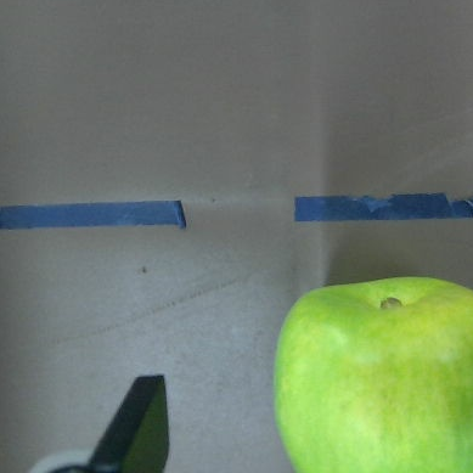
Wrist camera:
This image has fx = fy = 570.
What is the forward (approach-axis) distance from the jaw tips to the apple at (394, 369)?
~0.6cm
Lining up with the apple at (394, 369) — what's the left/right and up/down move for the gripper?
1.8cm right, 0.2cm up
